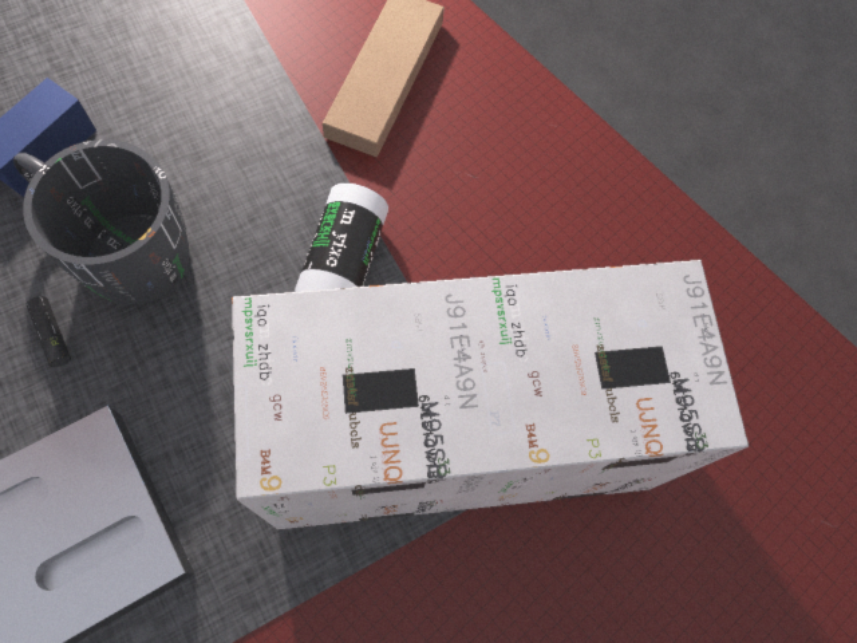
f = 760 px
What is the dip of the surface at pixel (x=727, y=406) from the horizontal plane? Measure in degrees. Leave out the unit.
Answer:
0
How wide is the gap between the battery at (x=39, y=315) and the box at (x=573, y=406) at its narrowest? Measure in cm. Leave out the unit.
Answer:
13.7
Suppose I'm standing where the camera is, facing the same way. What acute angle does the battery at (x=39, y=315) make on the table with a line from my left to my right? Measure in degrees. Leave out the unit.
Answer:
62
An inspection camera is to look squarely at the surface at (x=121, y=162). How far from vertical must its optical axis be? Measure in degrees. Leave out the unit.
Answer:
89
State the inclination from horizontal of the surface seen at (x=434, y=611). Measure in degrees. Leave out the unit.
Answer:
0
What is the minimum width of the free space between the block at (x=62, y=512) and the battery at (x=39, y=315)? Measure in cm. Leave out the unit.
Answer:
5.1
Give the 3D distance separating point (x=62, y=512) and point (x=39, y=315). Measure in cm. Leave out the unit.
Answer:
14.0
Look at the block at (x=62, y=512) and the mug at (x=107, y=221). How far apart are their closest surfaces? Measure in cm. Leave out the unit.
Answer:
7.5
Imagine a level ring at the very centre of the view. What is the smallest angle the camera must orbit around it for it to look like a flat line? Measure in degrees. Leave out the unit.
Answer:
69
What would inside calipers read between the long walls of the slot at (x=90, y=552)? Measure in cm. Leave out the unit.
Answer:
1.8
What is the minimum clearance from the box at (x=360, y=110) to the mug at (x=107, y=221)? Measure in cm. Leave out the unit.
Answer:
12.8
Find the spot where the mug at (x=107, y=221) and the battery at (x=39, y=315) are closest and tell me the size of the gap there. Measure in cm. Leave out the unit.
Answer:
2.7
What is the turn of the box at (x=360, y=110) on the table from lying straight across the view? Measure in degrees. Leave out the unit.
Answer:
69
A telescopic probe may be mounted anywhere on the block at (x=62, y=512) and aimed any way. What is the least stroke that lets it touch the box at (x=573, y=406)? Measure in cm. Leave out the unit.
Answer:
5.7
